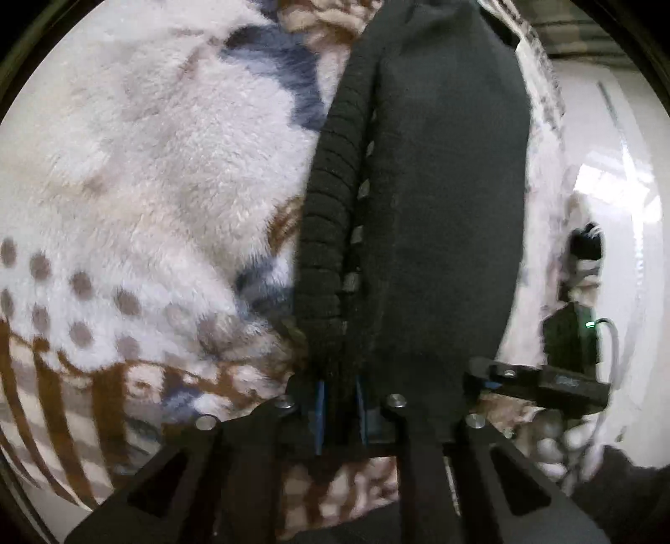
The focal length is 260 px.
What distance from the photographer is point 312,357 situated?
0.105 meters

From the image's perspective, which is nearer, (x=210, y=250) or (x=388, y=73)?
(x=210, y=250)

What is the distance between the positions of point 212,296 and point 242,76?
0.286ft

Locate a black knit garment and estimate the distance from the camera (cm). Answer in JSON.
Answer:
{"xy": [440, 209], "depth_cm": 14.1}

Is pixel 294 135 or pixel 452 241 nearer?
pixel 294 135

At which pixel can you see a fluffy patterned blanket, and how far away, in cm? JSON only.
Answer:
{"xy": [168, 168], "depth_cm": 6.7}

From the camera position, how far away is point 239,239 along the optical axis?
0.282 feet

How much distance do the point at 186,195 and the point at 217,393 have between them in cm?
7.6

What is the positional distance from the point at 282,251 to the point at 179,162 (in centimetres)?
5.3

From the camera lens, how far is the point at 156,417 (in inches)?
2.93

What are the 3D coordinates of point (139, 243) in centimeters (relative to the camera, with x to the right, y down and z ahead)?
(-6.6, -1.3, 6.5)

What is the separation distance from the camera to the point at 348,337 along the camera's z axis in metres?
0.105

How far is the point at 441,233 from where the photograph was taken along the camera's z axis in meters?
0.142

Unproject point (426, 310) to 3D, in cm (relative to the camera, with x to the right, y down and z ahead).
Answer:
(5.2, 1.7, 14.3)

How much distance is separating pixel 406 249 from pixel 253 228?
81 millimetres

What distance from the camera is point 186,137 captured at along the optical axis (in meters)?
0.068

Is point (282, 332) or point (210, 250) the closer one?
point (210, 250)

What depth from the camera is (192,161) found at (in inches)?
2.80

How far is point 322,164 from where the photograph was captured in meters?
0.100
